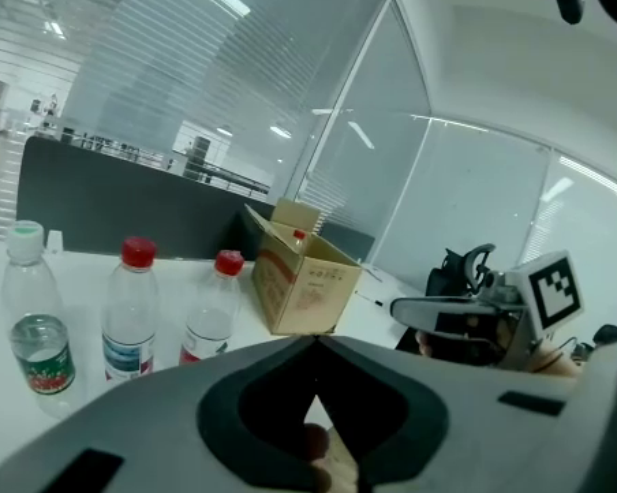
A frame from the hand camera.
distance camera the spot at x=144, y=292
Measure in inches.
6.7 inches
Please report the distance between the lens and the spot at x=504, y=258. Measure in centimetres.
128.1 centimetres
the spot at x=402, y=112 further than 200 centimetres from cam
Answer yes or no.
no
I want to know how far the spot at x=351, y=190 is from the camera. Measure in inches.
46.2 inches
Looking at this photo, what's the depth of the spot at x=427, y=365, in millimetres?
67 millimetres
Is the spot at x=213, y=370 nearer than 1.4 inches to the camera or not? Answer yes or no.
no
